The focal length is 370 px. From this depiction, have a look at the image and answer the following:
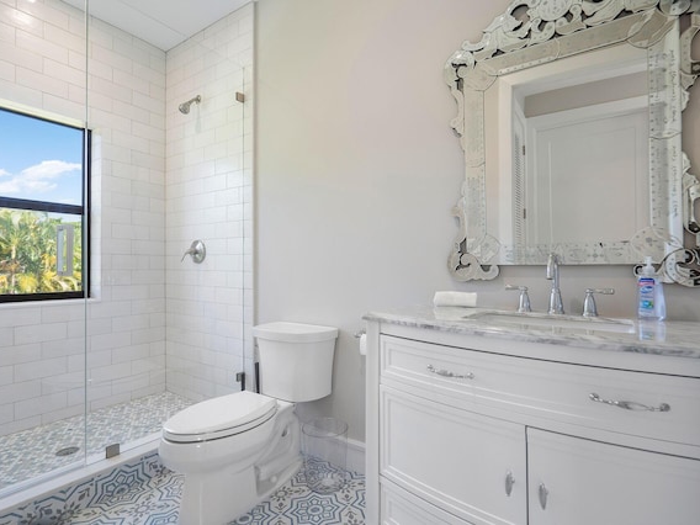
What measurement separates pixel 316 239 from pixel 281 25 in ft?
4.50

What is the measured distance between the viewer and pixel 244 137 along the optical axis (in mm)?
2465

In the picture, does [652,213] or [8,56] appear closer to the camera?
[652,213]

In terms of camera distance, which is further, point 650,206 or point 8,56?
point 8,56

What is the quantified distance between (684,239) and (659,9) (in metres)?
0.75

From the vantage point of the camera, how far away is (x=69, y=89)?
8.26 ft

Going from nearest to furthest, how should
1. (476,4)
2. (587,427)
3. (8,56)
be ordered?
(587,427) < (476,4) < (8,56)

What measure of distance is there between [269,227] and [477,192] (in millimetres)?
1325

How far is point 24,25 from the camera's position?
2297mm

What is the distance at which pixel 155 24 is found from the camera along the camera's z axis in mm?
2658

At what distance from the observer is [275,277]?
7.55 feet

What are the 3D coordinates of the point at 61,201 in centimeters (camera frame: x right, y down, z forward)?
(-186, -39, 245)

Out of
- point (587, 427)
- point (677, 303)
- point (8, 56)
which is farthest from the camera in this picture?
point (8, 56)

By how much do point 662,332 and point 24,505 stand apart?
2363 mm

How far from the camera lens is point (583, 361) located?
854 millimetres

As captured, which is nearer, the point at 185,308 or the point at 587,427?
the point at 587,427

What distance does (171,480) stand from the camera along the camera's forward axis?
1.93 m

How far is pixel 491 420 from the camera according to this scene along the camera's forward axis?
3.28ft

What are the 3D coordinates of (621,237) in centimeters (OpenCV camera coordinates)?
(94, -9, 122)

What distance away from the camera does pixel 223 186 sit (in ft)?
8.45

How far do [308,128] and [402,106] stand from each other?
621mm

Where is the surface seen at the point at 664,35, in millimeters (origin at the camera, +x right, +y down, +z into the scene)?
(1021, -737, 1135)

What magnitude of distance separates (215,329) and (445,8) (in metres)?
2.33
